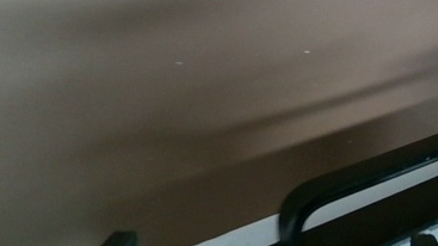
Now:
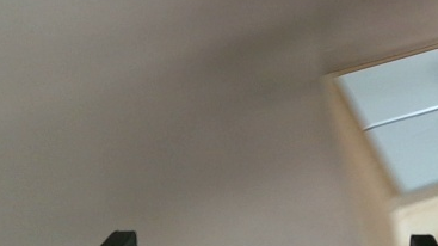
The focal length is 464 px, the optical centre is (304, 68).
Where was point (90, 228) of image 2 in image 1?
out of view
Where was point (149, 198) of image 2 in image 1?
out of view
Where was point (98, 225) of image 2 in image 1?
out of view
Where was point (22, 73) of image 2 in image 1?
out of view
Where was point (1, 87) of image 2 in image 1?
out of view
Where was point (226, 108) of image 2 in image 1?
out of view
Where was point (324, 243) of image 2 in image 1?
out of view
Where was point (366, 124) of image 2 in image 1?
out of view
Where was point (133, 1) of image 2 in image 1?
out of view
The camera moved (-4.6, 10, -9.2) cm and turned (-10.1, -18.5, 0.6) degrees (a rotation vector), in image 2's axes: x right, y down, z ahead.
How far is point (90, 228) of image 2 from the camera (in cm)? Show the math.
Match in image 1: out of view, so can't triangulate
Depth by eye ≈ 48.3 cm
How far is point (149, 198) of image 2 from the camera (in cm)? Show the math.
Match in image 1: out of view, so can't triangulate
Depth by eye ≈ 48.4 cm
